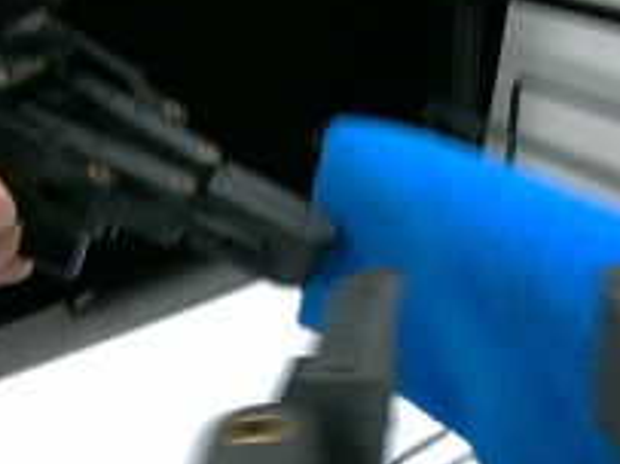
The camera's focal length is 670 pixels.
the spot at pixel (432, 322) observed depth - 18.4 centimeters
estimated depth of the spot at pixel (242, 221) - 21.1 centimeters
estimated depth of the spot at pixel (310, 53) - 154.1 centimeters
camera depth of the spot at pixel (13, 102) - 21.0 centimeters
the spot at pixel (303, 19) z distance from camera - 149.5 centimeters
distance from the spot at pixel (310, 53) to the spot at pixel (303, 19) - 7.6 centimeters
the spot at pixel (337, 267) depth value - 22.1 centimeters
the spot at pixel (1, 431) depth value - 50.3 centimeters
